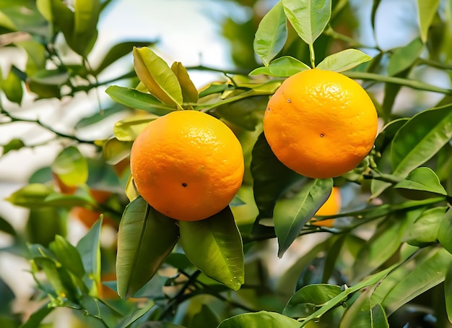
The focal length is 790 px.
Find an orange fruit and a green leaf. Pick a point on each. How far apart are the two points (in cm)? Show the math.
Orange fruit: at (188, 165), depth ≈ 43.0 cm
Green leaf: at (142, 246), depth ≈ 46.5 cm
Gap in the image plane ≈ 5.6 cm
Depth gap = 46.5 - 43.0 = 3.5 cm
Total distance = √(gap in the image plane² + depth gap²) = √(5.6² + 3.5²) = 6.6 cm
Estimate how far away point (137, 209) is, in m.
0.473
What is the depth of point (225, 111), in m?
0.521
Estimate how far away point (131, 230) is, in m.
0.467
